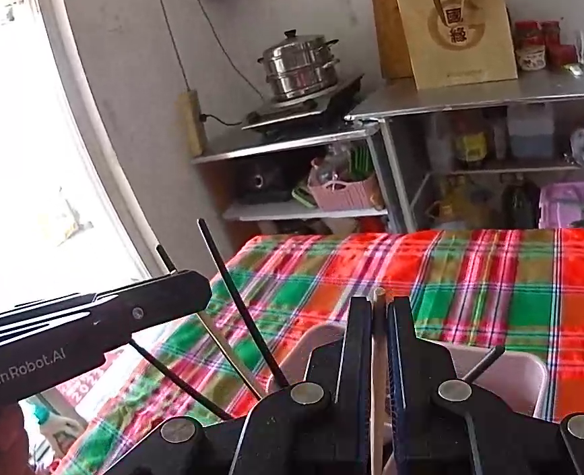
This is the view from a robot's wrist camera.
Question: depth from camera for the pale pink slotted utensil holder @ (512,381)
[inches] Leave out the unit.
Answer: 7.4

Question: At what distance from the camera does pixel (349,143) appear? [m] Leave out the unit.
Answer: 1.264

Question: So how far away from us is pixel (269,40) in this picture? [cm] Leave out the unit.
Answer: 160.0

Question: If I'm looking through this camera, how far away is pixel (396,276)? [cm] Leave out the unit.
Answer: 49.3

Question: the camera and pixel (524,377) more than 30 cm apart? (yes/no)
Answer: no

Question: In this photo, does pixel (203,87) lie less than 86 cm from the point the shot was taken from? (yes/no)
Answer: no

